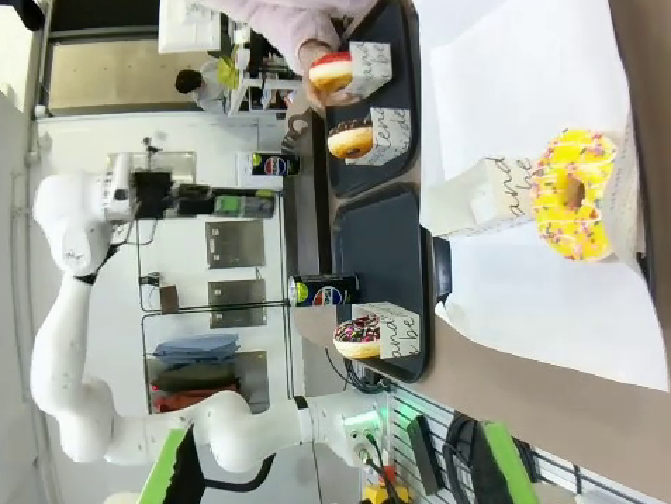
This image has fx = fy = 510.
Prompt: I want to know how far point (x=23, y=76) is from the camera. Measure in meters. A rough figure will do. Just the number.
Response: 3.6

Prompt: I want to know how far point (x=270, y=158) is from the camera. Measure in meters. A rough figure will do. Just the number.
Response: 1.1

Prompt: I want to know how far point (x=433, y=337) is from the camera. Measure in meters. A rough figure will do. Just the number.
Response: 0.6

